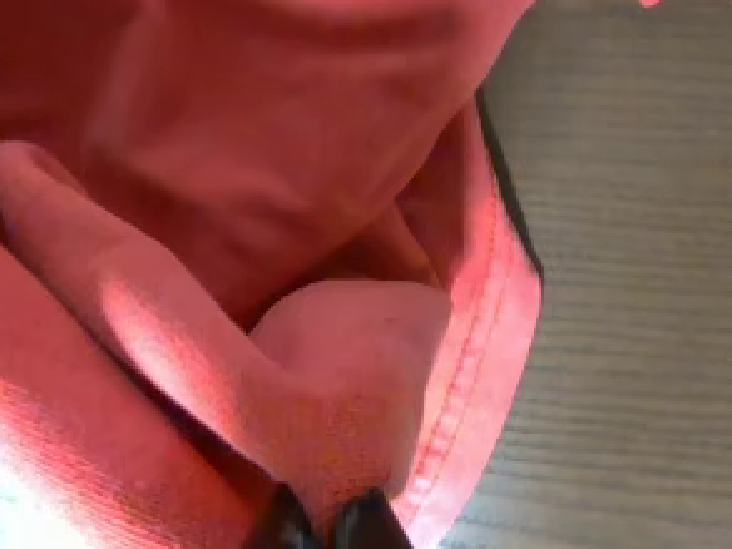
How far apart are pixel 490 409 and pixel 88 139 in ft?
0.457

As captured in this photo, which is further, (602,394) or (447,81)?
(602,394)

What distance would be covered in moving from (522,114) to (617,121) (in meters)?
0.026

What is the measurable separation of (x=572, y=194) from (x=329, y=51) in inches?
3.20

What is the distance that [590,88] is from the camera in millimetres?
228

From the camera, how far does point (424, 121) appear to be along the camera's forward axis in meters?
0.214

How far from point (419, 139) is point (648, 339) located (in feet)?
0.307

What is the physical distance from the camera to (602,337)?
0.247 meters

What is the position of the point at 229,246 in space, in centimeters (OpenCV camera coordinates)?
(-3.7, -0.7, 21.6)

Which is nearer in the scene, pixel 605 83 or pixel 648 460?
pixel 605 83

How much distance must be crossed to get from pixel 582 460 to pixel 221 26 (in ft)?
0.551

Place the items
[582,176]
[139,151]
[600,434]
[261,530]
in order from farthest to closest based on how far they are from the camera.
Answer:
1. [600,434]
2. [582,176]
3. [139,151]
4. [261,530]

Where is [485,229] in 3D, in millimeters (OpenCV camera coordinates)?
(33, -13, 232)

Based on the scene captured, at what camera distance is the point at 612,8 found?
0.728 feet

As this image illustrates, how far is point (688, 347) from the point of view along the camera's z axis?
24.7 centimetres

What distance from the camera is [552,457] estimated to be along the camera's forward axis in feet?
0.845

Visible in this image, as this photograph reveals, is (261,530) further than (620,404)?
No

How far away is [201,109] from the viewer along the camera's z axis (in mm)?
212

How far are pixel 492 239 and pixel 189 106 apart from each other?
0.092 m

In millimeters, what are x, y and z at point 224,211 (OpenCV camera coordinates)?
(-38, -17, 214)

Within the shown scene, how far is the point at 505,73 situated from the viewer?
0.745 ft

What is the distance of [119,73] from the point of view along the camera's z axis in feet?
0.680

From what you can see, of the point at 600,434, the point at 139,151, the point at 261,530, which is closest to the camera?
the point at 261,530
